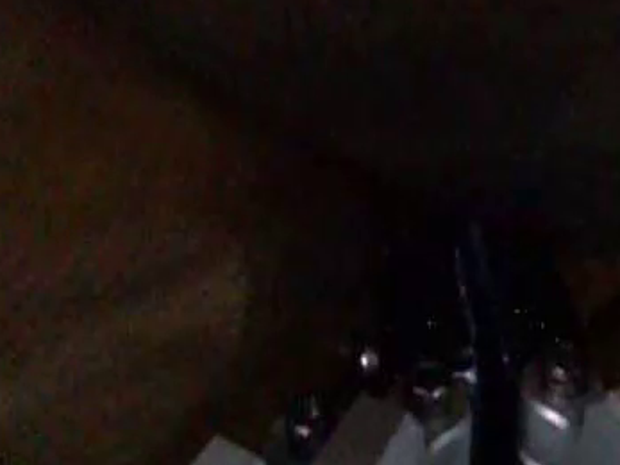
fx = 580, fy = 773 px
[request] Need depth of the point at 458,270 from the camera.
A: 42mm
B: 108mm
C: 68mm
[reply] B: 108mm
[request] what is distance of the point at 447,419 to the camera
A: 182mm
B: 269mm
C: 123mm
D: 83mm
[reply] D: 83mm
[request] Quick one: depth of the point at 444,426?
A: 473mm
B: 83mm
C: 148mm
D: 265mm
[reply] B: 83mm
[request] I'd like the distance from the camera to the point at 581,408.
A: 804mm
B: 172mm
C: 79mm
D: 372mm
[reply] C: 79mm
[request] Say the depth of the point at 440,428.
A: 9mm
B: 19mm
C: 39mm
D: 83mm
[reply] D: 83mm
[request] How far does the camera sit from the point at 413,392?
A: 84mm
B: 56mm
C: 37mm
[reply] A: 84mm
